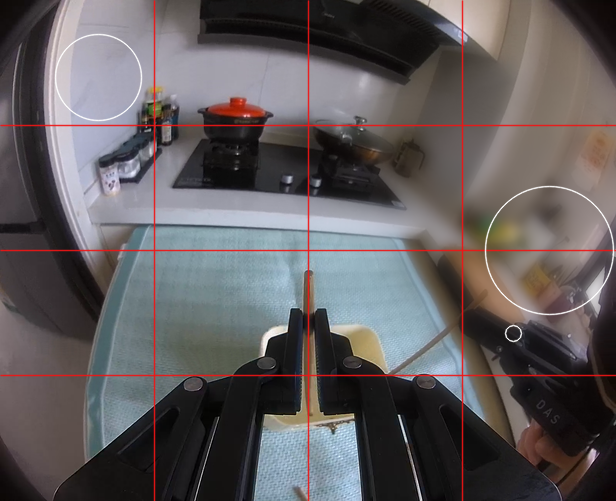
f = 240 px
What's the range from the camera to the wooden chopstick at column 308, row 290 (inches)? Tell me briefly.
Roughly 5.3 in.

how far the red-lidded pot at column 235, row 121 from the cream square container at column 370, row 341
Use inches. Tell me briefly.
Straight line: 26.4 in.

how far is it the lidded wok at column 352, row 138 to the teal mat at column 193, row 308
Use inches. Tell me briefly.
Roughly 25.7 in.

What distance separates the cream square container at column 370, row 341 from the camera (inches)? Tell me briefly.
Somewhere near 12.4 in.

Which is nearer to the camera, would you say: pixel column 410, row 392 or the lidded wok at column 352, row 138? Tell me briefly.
Closer: pixel column 410, row 392

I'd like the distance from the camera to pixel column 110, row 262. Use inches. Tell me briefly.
I'd say 22.7 in.

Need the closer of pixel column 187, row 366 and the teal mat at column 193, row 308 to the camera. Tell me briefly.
Pixel column 187, row 366 is closest.

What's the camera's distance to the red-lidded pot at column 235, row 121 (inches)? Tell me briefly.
The red-lidded pot at column 235, row 121 sits about 24.0 in away.

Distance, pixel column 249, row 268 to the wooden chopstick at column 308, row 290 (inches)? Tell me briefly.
Best guess: 15.7 in.

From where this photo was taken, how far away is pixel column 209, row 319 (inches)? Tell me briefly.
Estimated at 16.0 in.

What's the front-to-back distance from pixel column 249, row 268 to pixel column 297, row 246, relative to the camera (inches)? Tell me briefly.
It's 3.2 in farther away.

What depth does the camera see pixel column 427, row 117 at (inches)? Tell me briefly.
36.5 in, roughly.

